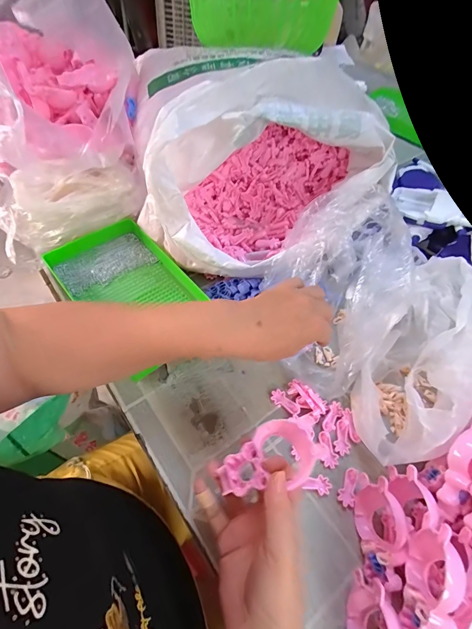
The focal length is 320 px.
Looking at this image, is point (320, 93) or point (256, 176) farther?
point (256, 176)

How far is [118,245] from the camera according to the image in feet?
1.743

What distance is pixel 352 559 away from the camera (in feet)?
1.081

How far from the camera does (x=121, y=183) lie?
52.3 centimetres

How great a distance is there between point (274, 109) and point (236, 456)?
42.1 cm

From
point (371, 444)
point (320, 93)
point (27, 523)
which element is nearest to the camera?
point (27, 523)

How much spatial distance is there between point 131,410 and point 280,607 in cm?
24.5

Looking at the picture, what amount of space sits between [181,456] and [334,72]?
1.833ft

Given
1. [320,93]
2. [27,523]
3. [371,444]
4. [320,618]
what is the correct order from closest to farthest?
[27,523] < [320,618] < [371,444] < [320,93]

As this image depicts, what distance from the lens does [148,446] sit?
373mm

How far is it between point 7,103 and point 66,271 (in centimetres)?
26.0

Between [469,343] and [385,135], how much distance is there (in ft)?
1.035

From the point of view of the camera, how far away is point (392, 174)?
522mm

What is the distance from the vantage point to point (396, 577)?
0.297 m

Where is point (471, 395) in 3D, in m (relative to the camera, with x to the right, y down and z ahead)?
(0.244, 0.084, 0.336)

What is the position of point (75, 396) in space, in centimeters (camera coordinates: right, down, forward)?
(-35.2, 18.0, 71.1)

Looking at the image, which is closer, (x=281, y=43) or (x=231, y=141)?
(x=231, y=141)

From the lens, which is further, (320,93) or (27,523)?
(320,93)

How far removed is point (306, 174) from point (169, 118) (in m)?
0.299

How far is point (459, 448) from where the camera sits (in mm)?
331

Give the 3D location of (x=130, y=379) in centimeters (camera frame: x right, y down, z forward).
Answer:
(-13.3, 8.2, 40.7)

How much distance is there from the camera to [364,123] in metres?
0.449

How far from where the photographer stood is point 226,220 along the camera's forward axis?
56.8 cm
